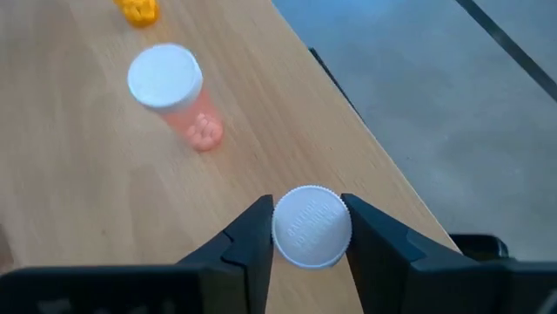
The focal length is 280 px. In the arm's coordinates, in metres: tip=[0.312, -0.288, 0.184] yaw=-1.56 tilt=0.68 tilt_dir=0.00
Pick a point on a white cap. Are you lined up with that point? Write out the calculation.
White cap: pixel (312, 223)
Spot straight below the gripper: (311, 205)
Gap right in the picture ~ -0.002 m
Gap up in the picture ~ -0.009 m
Picture right, in the arm's axes = (cos(yaw), sin(yaw)) = (cos(-1.56), sin(-1.56)) = (0.011, -1.000)
Picture up, in the arm's axes = (-sin(yaw), cos(yaw)) = (1.000, 0.011)
Move = gap right * picture right + gap up * picture up = -0.002 * (0.011, -1.000) + (-0.009) * (1.000, 0.011) = (-0.009, 0.002) m
Goal = tip + move = (0.312, -0.288) + (-0.009, 0.002) = (0.303, -0.286) m
Distance to move = sqrt((-0.009)**2 + 0.002**2) = 0.009 m
Lined up (within 0.02 m)? 0.009 < 0.02, so yes
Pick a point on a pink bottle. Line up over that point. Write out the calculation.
Pink bottle: pixel (165, 77)
Spot straight below the gripper: (311, 205)
Gap right in the picture ~ -0.054 m
Gap up in the picture ~ 0.043 m
Picture right, in the arm's axes = (cos(yaw), sin(yaw)) = (cos(-1.56), sin(-1.56)) = (0.011, -1.000)
Picture up, in the arm's axes = (-sin(yaw), cos(yaw)) = (1.000, 0.011)
Move = gap right * picture right + gap up * picture up = -0.054 * (0.011, -1.000) + 0.043 * (1.000, 0.011) = (0.042, 0.054) m
Goal = tip + move = (0.312, -0.288) + (0.042, 0.054) = (0.354, -0.234) m
Distance to move = sqrt(0.042**2 + 0.054**2) = 0.068 m
Lined up already (within 0.02 m)? 0.068 >= 0.02, so no
